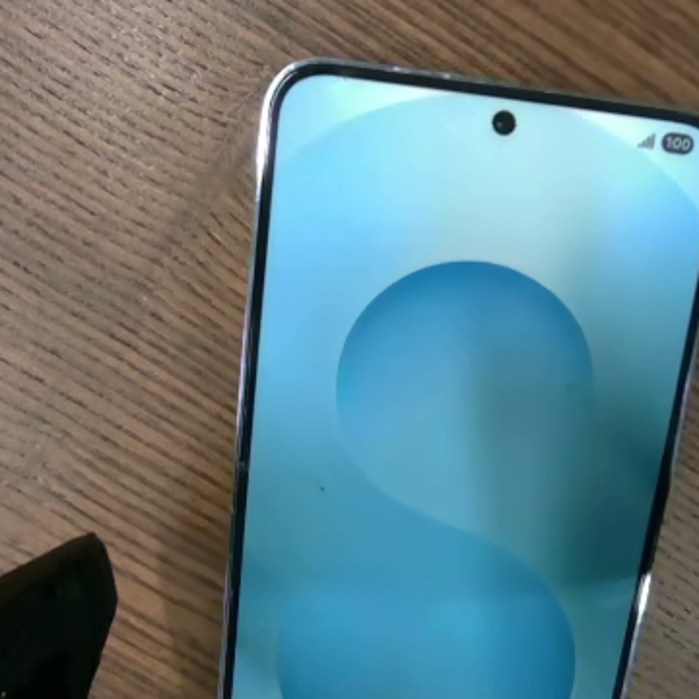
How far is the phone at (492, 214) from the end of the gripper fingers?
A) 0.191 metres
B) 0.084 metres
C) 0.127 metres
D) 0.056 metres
D
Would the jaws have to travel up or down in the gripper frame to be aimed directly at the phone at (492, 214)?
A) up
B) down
A
